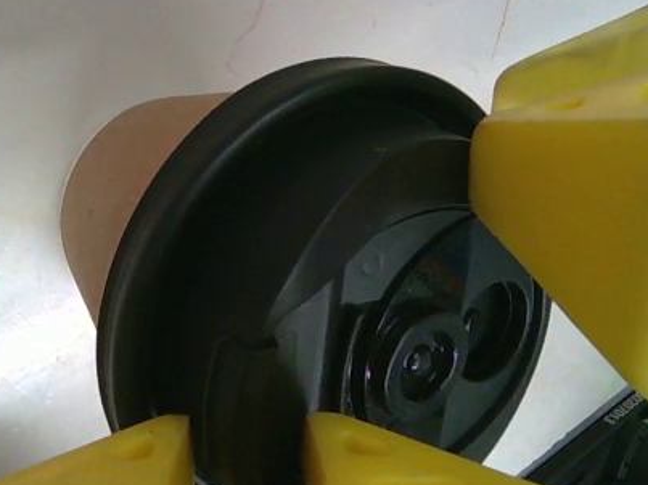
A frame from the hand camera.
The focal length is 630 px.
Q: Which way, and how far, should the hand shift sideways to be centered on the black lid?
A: Seen from the wrist camera, the black lid is offset from the fingertips by 0.007 m to the right.
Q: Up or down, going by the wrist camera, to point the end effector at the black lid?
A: As shown by the wrist cam, the gripper reaches the black lid in aim by moving up.
